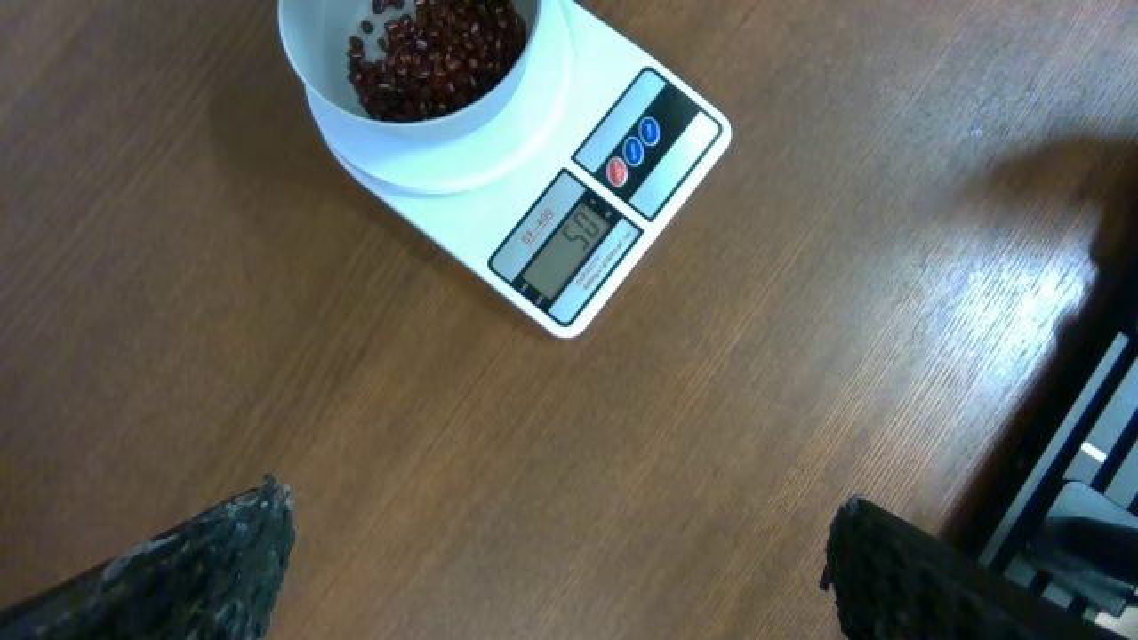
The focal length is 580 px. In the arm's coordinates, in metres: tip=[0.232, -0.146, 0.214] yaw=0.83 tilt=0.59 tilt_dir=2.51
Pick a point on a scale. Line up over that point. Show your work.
Scale: pixel (546, 196)
Where the gripper would land: (595, 436)
Error right in the picture: about -0.027 m
Error up in the picture: about 0.129 m
Picture right, in the arm's axes = (cos(yaw), sin(yaw)) = (cos(0.83), sin(0.83)) = (0.675, 0.738)
Picture up, in the arm's axes = (-sin(yaw), cos(yaw)) = (-0.738, 0.675)
Move = error right * picture right + error up * picture up = -0.027 * (0.675, 0.738) + 0.129 * (-0.738, 0.675) = (-0.113, 0.067) m
Target = tip + move = (0.232, -0.146) + (-0.113, 0.067) = (0.119, -0.079) m
Length of the move = sqrt((-0.113)^2 + 0.067^2) = 0.131 m
Lined up to begin with (within 0.02 m)? 0.131 >= 0.02, so no
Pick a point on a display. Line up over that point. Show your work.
Display: pixel (578, 237)
Where the gripper would land: (595, 436)
Error right in the picture: about -0.009 m
Error up in the picture: about 0.107 m
Picture right, in the arm's axes = (cos(yaw), sin(yaw)) = (cos(0.83), sin(0.83)) = (0.675, 0.738)
Picture up, in the arm's axes = (-sin(yaw), cos(yaw)) = (-0.738, 0.675)
Move = error right * picture right + error up * picture up = -0.009 * (0.675, 0.738) + 0.107 * (-0.738, 0.675) = (-0.085, 0.066) m
Target = tip + move = (0.232, -0.146) + (-0.085, 0.066) = (0.147, -0.080) m
Length of the move = sqrt((-0.085)^2 + 0.066^2) = 0.108 m
Lined up to begin with (within 0.02 m)? 0.108 >= 0.02, so no
